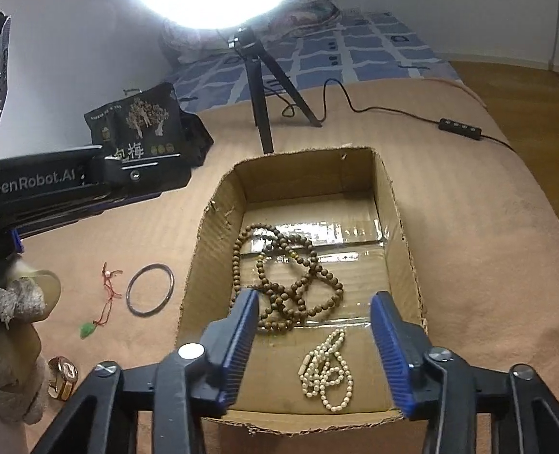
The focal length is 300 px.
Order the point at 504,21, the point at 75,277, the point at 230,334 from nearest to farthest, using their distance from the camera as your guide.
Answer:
the point at 230,334 → the point at 75,277 → the point at 504,21

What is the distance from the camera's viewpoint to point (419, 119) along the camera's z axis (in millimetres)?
421

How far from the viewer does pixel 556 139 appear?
74.7 centimetres

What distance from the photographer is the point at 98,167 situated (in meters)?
0.107

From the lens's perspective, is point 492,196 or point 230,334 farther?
point 492,196

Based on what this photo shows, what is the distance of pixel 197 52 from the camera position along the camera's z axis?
1044 mm

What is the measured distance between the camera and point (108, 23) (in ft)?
2.341

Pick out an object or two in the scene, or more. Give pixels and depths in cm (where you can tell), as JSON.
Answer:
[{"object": "white bead strand", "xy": [328, 370]}, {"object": "cardboard box", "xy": [393, 216], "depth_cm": 23.9}, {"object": "tan bed cover", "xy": [478, 220], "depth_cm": 27.4}, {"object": "dark bangle", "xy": [150, 290]}, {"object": "green pendant", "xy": [108, 302], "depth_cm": 33.0}]

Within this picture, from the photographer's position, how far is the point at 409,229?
0.960ft

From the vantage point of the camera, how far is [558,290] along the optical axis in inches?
7.57

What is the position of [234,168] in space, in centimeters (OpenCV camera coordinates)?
(-5.1, -6.5, 32.8)

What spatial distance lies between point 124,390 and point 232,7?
0.407 metres

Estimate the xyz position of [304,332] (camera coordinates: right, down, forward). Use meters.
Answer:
(0.020, 0.091, 0.244)

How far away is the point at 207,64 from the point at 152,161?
40.81 inches

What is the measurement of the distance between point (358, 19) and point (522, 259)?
4.258ft

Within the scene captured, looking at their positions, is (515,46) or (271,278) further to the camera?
(515,46)

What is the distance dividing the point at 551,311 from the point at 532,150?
3.066ft

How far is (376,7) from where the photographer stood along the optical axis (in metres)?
1.192
